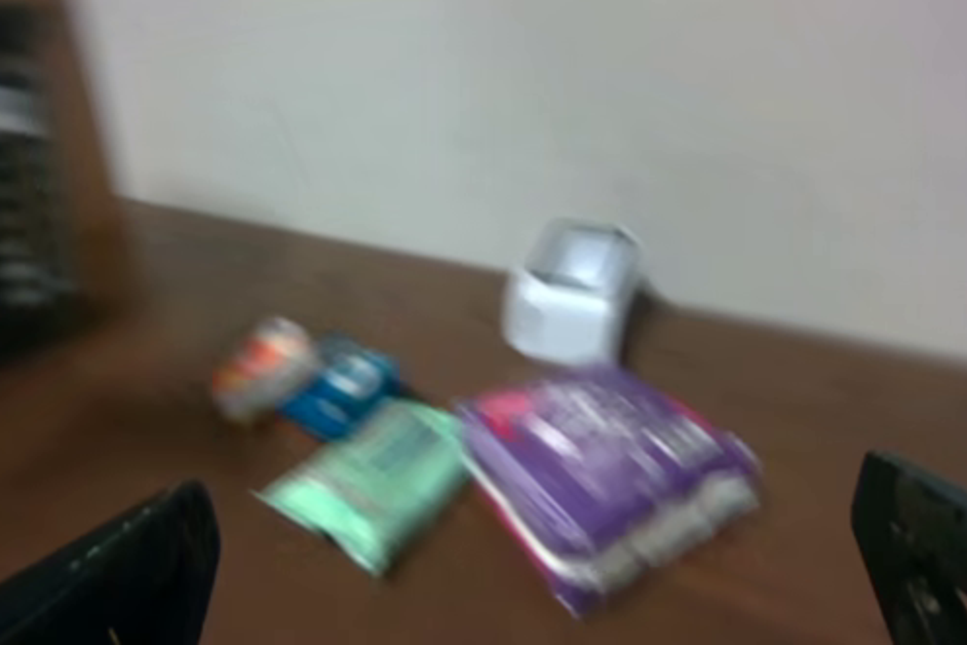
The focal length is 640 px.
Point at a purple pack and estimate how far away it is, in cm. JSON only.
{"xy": [613, 478], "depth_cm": 31.4}
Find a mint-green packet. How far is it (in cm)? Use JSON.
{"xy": [375, 486], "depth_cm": 34.9}
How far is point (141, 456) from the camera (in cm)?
41.3
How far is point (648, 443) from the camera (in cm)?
33.2
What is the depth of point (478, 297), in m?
0.648
